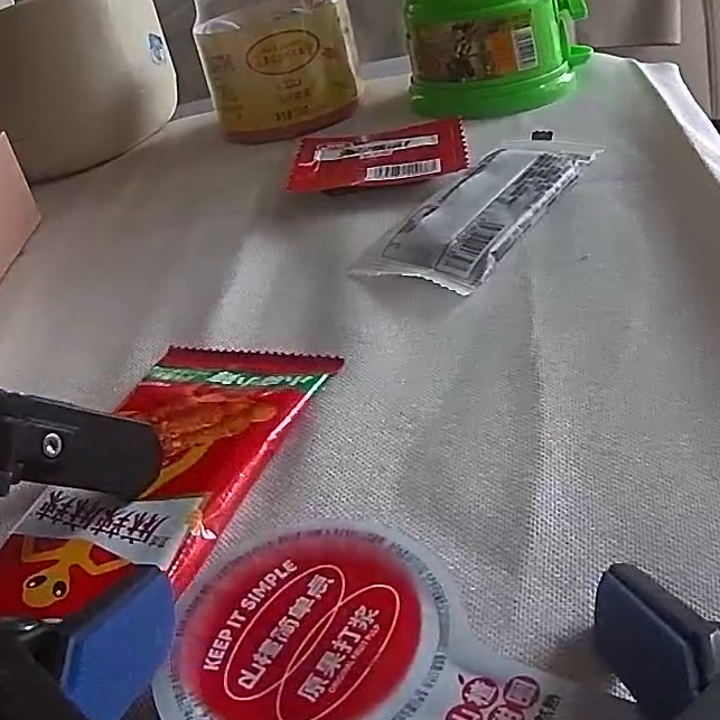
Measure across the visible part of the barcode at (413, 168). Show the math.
Physical size ~ 3.2 cm
Opposite edges: (364, 175), (441, 165)
Apparent size = sqrt((441 - 364)**2 + (175 - 165)**2) = 78 px
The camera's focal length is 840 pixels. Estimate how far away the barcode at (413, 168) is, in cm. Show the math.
Depth = focal length * physical size / apparent size = 840 * 3.2 / 78 = 34.5 cm
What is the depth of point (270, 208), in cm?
34.3
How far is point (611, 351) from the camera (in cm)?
22.4
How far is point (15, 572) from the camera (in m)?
0.188
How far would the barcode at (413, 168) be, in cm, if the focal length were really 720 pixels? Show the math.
Depth = focal length * physical size / apparent size = 720 * 3.2 / 78 = 29.5 cm
